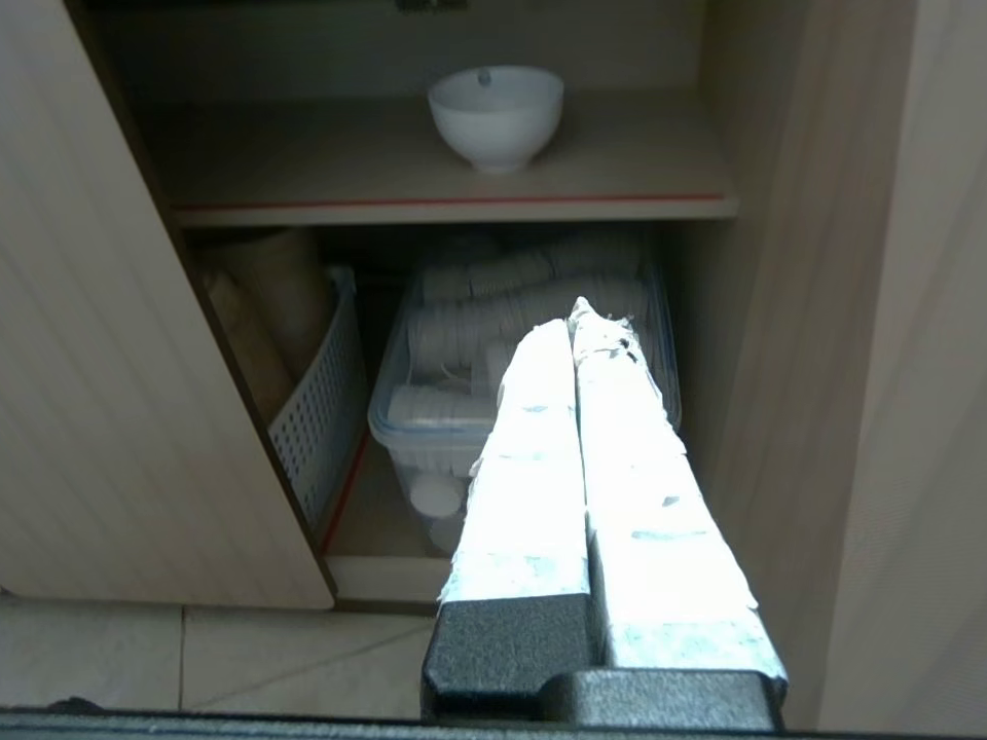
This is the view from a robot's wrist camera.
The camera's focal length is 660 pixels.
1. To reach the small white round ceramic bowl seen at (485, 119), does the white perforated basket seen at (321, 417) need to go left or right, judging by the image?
right
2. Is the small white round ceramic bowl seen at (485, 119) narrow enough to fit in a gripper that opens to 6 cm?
nope
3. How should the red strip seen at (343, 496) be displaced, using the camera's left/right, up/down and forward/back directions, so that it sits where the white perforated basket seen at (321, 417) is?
1.1 cm to the left / 10.5 cm up / 5.9 cm back
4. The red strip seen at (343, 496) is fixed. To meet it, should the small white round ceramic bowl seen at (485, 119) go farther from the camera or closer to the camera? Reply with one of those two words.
farther
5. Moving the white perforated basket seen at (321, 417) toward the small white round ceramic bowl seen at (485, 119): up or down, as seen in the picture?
up
